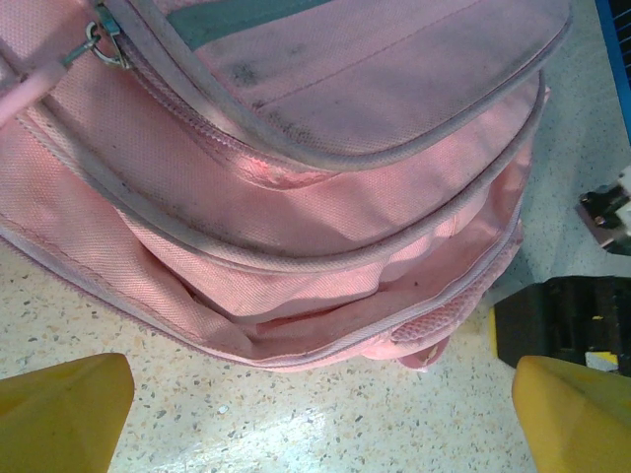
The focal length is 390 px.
<question>Between the spot at (543, 457) and the spot at (364, 220), which is further from where the shot was taken? Use a full sentence.</question>
<answer>Of the two, the spot at (364, 220) and the spot at (543, 457), the farther is the spot at (364, 220).</answer>
<question>Is the spot at (268, 53) nearer to the point the photo was taken from than the spot at (477, 141)?</question>
<answer>Yes</answer>
<question>Is the distance from the camera to the spot at (249, 101) smaller than the distance from the camera to the spot at (276, 316)?</question>
<answer>Yes</answer>
<question>depth of the spot at (338, 166)
Roughly is fine. Use a full sentence.</question>
<answer>The depth of the spot at (338, 166) is 106 millimeters.</answer>
<question>how far apart the spot at (249, 101) and the spot at (477, 141)
Roughly is fine. Reply in plain English.</question>
<answer>Straight-line distance, the spot at (249, 101) to the spot at (477, 141): 102 millimeters.</answer>
